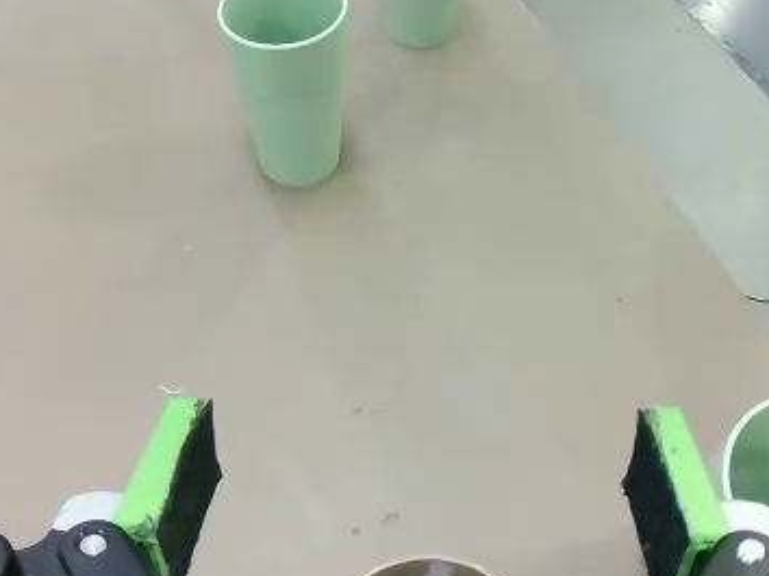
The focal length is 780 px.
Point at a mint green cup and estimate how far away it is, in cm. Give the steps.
Pixel: (281, 18)
Endpoints: (237, 77), (342, 77)
Size in the image = 342 - 237 = 105 px
Actual size ≈ 7.2 cm
Distance = focal length * actual size / size in the image = 780 * 7.2 / 105 = 53.5 cm
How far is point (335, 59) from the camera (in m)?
0.523
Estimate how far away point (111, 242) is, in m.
0.593
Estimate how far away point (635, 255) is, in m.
0.580
